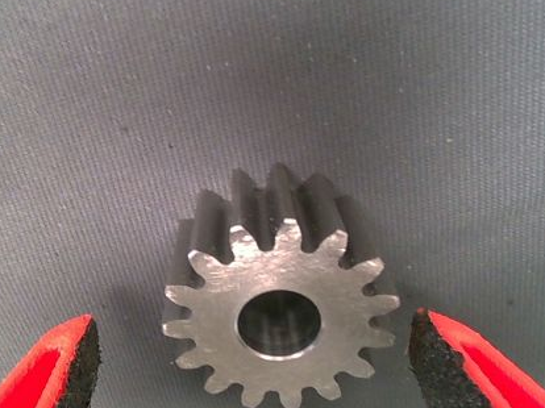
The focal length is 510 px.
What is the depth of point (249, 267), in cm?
8.5
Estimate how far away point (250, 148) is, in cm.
10.2
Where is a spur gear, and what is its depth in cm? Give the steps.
Pixel: (269, 311)
Opposite edges: (201, 192), (334, 398)
Apparent span = sqrt((334 - 201)**2 + (398 - 192)**2) = 245 px
True span ~ 4.7 cm
Distance = focal length * true span / apparent span = 510 * 4.7 / 245 = 9.8 cm
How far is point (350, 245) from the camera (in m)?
0.090
